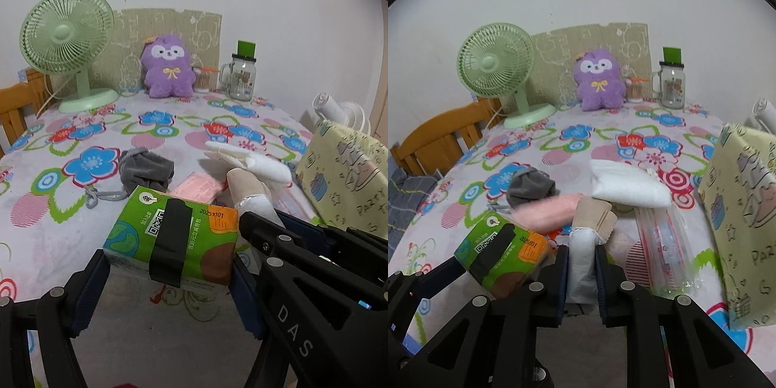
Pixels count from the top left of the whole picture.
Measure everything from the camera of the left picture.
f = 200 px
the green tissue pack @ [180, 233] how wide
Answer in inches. 2.8in.
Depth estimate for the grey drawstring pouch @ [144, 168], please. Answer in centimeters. 20.0cm.
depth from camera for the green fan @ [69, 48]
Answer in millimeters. 289mm.
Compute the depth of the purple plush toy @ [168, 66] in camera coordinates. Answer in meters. 0.436m.
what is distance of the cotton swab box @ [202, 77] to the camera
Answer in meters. 0.499m.
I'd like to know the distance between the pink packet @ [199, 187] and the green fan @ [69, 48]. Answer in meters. 0.391m.
